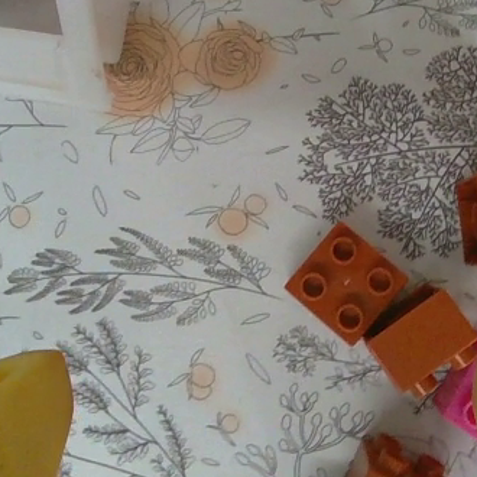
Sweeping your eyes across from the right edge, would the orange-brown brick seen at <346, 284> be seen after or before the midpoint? before
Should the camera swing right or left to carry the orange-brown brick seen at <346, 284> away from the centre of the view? left
